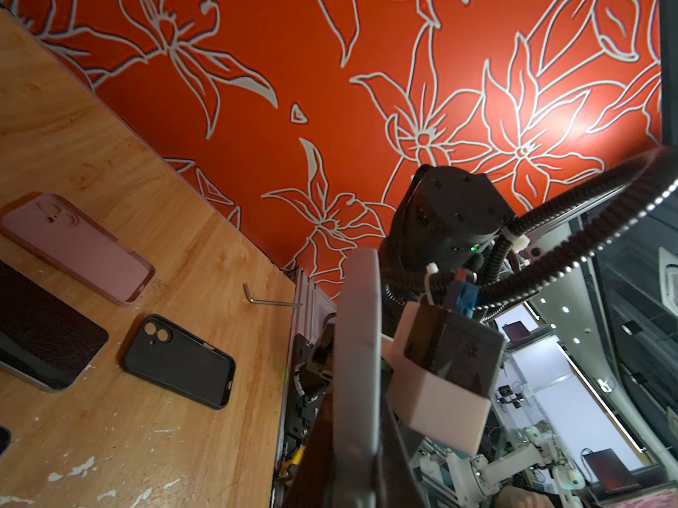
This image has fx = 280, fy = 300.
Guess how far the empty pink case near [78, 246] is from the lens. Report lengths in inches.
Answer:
About 14.2 in.
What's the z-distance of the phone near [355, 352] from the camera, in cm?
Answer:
About 6.6 cm.
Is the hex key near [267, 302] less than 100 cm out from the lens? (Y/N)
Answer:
Y.
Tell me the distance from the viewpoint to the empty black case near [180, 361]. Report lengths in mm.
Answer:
About 397 mm.
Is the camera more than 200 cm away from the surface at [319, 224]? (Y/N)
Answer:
N.
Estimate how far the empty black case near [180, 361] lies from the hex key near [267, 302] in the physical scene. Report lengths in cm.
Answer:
About 23.3 cm.
